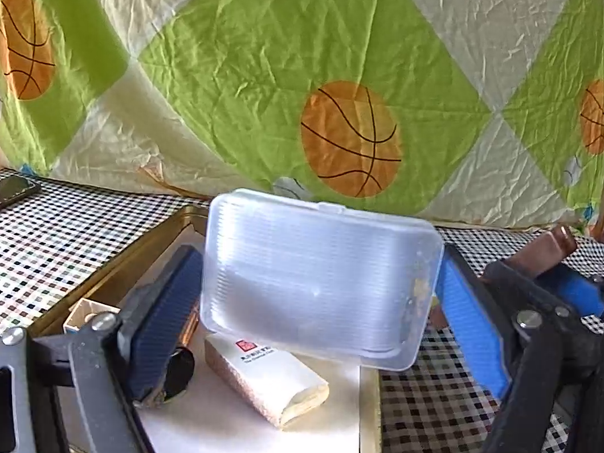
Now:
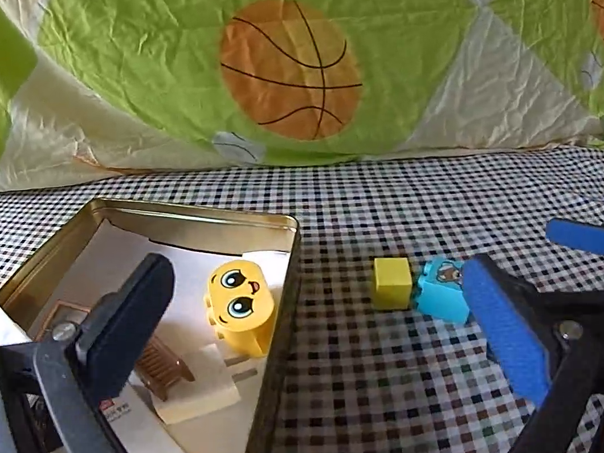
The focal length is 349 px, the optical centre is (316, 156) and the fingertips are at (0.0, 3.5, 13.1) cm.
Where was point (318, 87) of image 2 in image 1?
[369, 156]
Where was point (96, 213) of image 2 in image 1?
[187, 217]
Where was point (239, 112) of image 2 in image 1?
[305, 164]
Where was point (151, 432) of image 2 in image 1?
[289, 365]
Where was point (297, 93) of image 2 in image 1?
[353, 158]
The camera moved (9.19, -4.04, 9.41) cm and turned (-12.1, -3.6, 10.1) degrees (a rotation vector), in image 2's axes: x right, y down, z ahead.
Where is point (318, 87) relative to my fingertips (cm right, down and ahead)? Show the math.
Match in image 1: (369, 156)
Lens distortion: small
Without the rotation = (369, 156) rotated by (12.1, 3.6, -10.1) degrees = (386, 69)
Disparity in x = 386 - 318 = 68 px
Pixels from centre = 386 - 316 = 70 px
Depth = (focal length * move right - pixels from centre * move ahead) / disparity = (349 * 9.19 - 70 * 9.41) / 68 = (3207.31 - 658.7) / 68 = 2548.61 / 68 = 37.5 cm
Right of the camera ≈ 0.2 cm
Down from the camera ≈ -7.6 cm
From the fingertips = (right, down, depth) - fingertips = (0.2, -7.6, 37.5) - (0.0, 3.5, 13.1) = (0.2, -11.1, 24.4) cm
Would the fingertips close on that exact spot? no
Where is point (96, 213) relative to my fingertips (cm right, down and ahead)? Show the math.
Match in image 1: (187, 217)
Lens distortion: too large to triangulate
Depth ≈ 26.9 cm
Right of the camera ≈ -20.1 cm
Down from the camera ≈ 5.1 cm
From the fingertips = (right, down, depth) - fingertips = (-20.1, 5.1, 26.9) - (0.0, 3.5, 13.1) = (-20.1, 1.6, 13.8) cm
Would the fingertips close on that exact spot? no
